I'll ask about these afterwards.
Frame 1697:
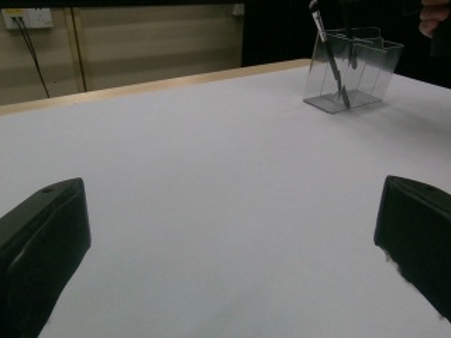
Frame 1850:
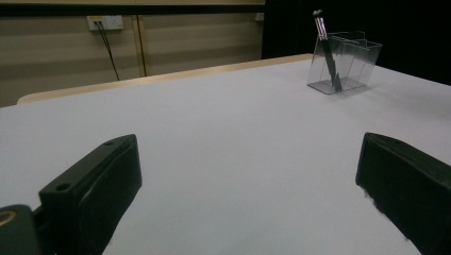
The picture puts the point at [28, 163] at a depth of 9.7 inches.
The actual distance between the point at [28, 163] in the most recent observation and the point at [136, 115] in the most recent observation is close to 5.4 inches.
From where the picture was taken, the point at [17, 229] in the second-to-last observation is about 2.2 inches away.
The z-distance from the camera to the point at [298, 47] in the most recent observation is 58.3 inches.
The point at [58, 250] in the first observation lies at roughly 2.6 inches from the camera.
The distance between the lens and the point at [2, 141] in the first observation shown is 12.3 inches.
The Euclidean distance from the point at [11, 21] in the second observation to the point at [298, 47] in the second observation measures 59.1 inches.
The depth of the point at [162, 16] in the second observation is 54.6 inches.
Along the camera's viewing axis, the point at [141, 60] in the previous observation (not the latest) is 60.2 inches out.
